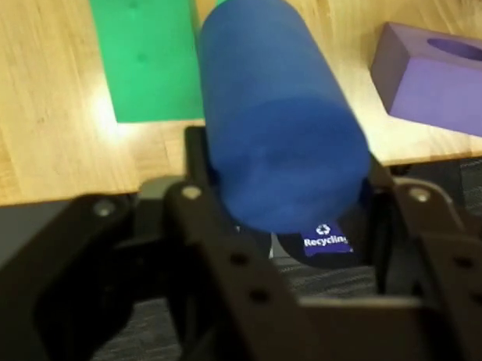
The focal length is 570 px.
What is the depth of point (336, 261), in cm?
100.4
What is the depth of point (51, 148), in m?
0.463
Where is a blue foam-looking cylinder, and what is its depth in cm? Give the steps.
Location: (283, 132)
Endpoints: (207, 131), (342, 92)
Apparent size = sqrt((342 - 207)**2 + (131 - 92)**2) = 141 px
True size ~ 3.6 cm
Depth = focal length * true size / apparent size = 570 * 3.6 / 141 = 14.6 cm
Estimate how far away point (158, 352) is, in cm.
184.3
